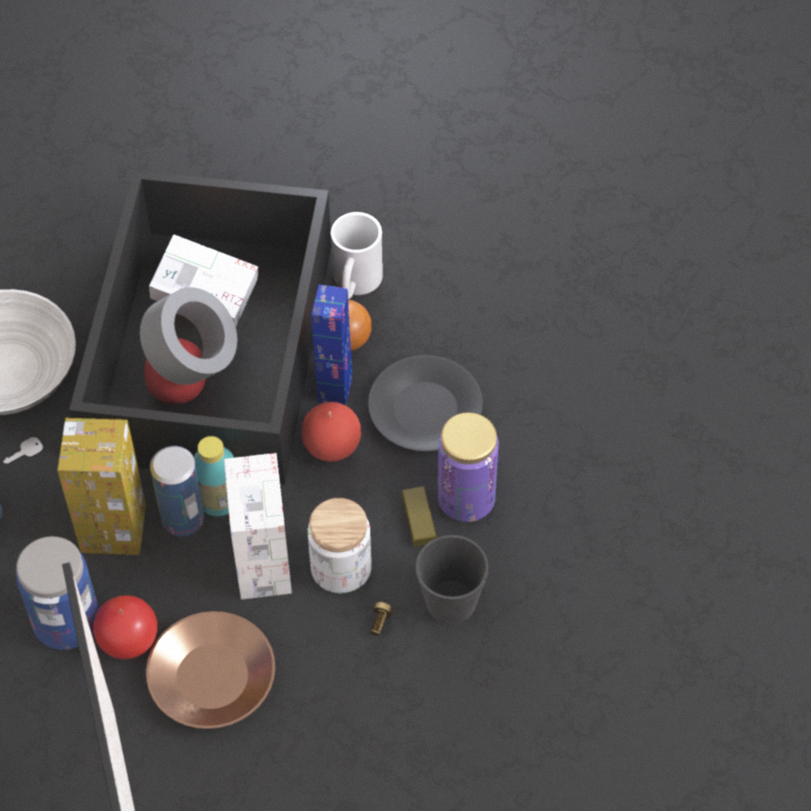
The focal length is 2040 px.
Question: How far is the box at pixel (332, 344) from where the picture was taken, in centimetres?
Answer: Approximately 251 centimetres

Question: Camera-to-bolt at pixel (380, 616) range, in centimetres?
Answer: Approximately 244 centimetres

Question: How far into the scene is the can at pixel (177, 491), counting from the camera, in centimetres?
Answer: Approximately 243 centimetres

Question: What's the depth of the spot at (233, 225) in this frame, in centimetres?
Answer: Approximately 274 centimetres

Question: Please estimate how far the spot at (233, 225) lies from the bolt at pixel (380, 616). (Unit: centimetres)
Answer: Approximately 61 centimetres

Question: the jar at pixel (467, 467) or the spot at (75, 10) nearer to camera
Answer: The jar at pixel (467, 467)

